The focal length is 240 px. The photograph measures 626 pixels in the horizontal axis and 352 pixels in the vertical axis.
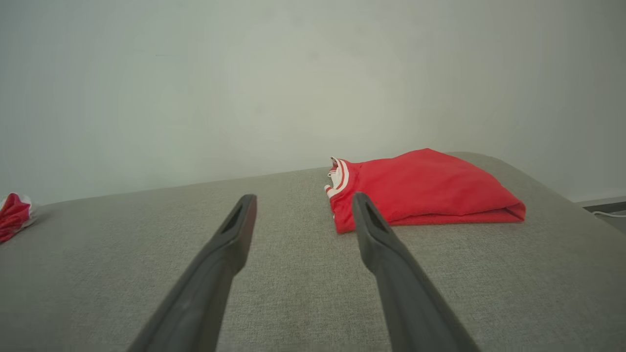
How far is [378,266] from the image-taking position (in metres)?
0.077

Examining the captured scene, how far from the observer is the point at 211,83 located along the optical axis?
0.515 metres

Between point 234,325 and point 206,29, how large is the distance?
0.524 meters

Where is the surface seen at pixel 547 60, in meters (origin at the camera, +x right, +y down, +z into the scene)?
(0.504, -0.243, 0.478)

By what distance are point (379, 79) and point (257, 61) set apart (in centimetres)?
26.1

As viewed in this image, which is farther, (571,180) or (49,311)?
(571,180)

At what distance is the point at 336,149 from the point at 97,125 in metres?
0.576

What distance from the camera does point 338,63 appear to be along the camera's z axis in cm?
49.6

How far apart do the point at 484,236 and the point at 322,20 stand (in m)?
0.458

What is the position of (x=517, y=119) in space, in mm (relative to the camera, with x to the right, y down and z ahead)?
(477, -129, 534)

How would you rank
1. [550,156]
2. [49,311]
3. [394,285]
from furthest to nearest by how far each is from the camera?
[550,156]
[49,311]
[394,285]

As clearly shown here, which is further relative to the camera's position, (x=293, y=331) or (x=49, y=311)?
(x=49, y=311)

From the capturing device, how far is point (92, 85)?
0.517 metres

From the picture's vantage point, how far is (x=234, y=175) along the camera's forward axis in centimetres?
60.7

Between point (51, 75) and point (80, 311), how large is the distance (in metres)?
0.589

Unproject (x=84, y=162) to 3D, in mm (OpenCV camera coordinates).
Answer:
(-584, -33, 595)

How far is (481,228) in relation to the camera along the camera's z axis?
247mm

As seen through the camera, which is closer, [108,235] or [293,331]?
[293,331]

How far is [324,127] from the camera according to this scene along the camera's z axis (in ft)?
1.814

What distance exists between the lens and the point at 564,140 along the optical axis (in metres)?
0.550

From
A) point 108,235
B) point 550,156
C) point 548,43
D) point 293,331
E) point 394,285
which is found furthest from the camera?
point 550,156

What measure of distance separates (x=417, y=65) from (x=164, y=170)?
2.111 feet

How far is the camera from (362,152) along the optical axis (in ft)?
1.892
